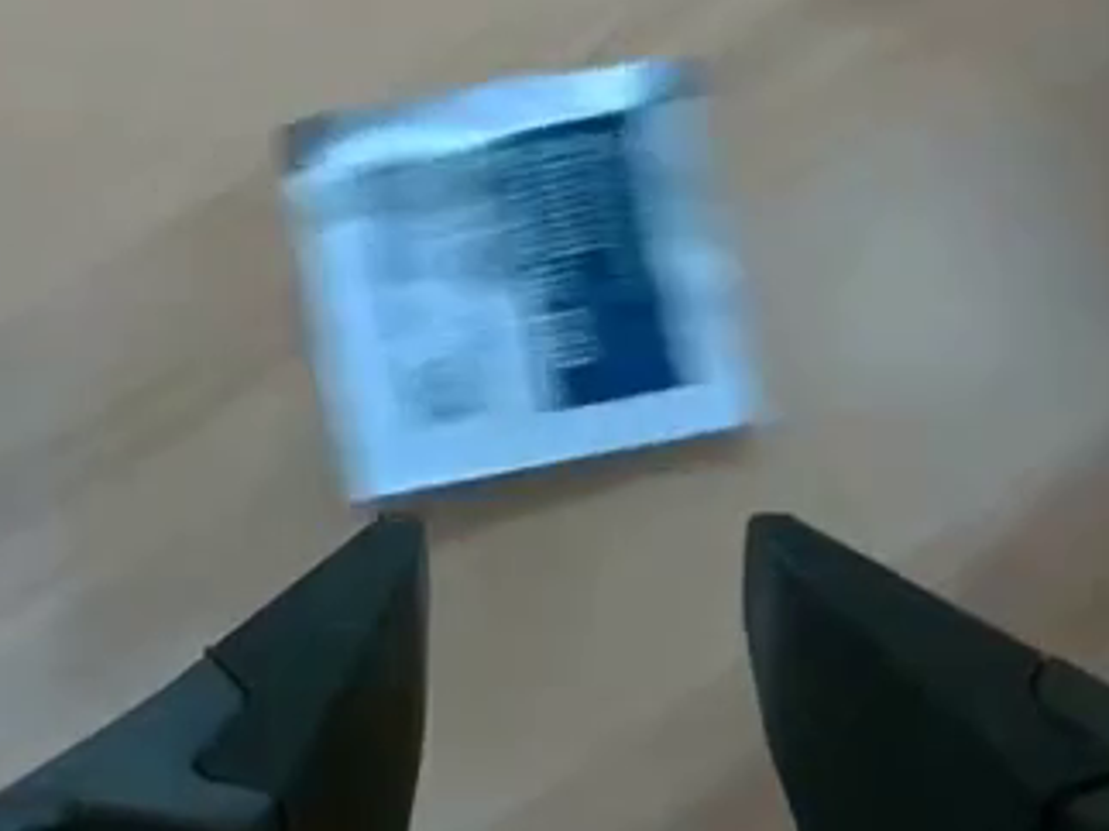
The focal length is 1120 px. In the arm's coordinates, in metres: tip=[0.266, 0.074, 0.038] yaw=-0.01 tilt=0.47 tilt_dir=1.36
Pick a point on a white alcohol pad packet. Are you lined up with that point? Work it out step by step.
White alcohol pad packet: pixel (506, 221)
Spot straight below the gripper: (547, 558)
Gap right in the picture ≈ -0.006 m
Gap up in the picture ≈ 0.044 m
Picture right, in the arm's axes = (cos(yaw), sin(yaw)) = (cos(-0.01), sin(-0.01)) = (1.000, -0.010)
Picture up, in the arm's axes = (-sin(yaw), cos(yaw)) = (0.010, 1.000)
Move = gap right · picture right + gap up · picture up = -0.006 · (1.000, -0.010) + 0.044 · (0.010, 1.000) = (-0.006, 0.044) m
Target = tip + move = (0.266, 0.074) + (-0.006, 0.044) = (0.260, 0.118) m
Length of the move = √((-0.006)² + 0.044²) = 0.044 m
Lined up (within 0.02 m)? 0.044 ≥ 0.02, so no
